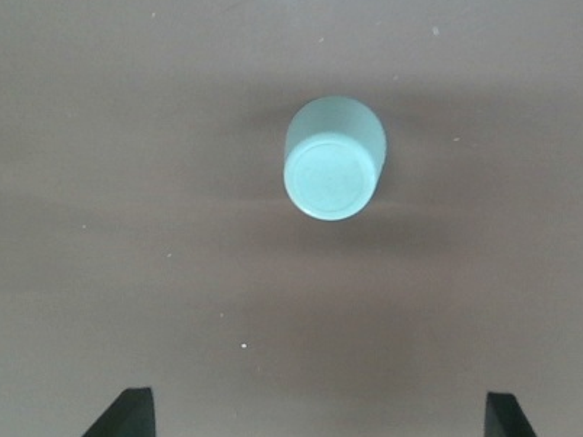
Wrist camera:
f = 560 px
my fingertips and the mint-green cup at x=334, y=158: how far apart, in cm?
19.3 cm.
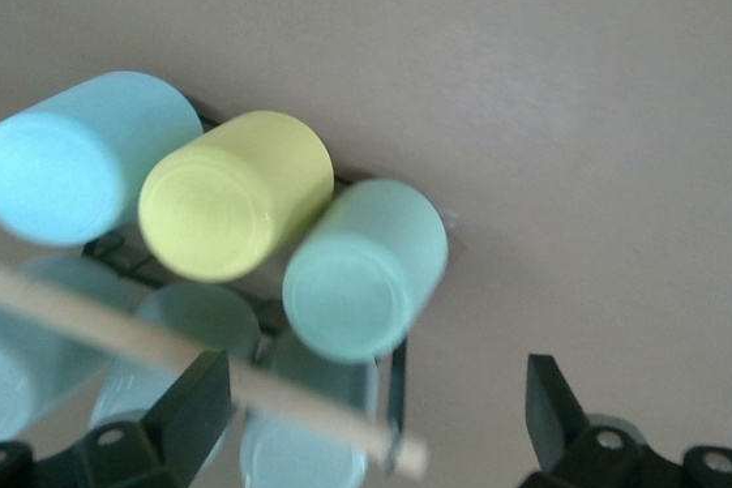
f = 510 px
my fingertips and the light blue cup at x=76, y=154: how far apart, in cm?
14.8 cm.
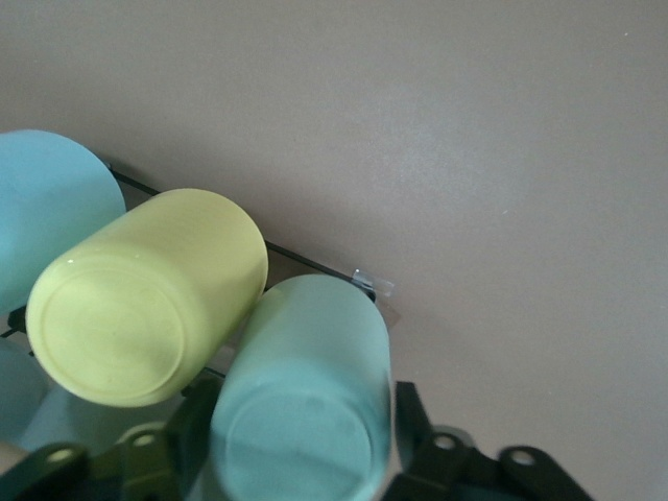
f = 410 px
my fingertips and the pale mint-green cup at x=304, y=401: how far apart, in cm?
5.1 cm.
